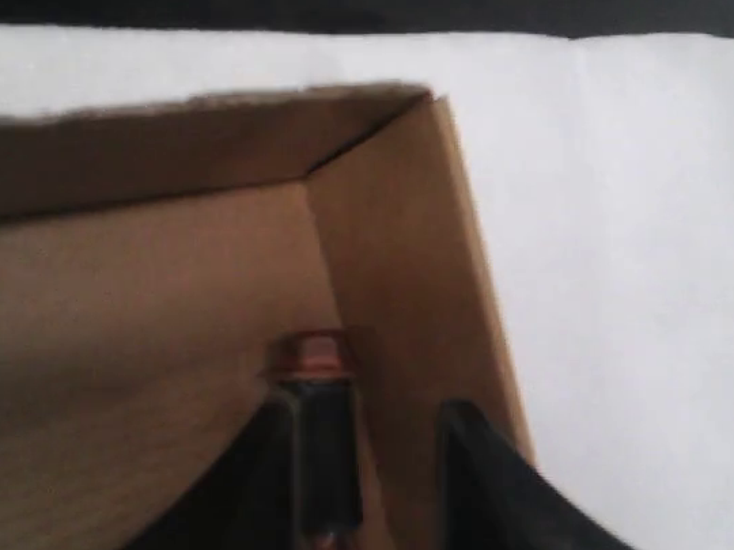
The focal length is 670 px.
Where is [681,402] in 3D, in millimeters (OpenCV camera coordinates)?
(113, 46, 244)

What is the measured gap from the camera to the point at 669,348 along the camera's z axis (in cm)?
24.5

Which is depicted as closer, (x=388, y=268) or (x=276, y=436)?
(x=276, y=436)

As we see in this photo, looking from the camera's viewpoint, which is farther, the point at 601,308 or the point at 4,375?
the point at 601,308

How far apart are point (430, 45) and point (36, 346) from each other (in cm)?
13.6

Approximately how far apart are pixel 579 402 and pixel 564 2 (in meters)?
0.142

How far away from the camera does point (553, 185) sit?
223mm

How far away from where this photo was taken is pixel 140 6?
15.3cm

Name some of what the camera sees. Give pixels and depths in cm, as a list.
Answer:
- sleeved bolt (324,440): 14.2 cm

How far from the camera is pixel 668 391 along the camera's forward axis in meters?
0.241

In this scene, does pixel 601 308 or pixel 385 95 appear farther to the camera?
pixel 601 308

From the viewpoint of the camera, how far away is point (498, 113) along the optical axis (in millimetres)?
214

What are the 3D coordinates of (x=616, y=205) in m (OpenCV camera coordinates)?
(0.089, -0.025, 0.240)

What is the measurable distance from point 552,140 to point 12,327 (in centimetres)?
17.1

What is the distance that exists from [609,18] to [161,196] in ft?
0.631

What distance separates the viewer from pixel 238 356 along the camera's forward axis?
6.17 inches

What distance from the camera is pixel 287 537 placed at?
4.03 inches

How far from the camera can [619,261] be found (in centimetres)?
23.6
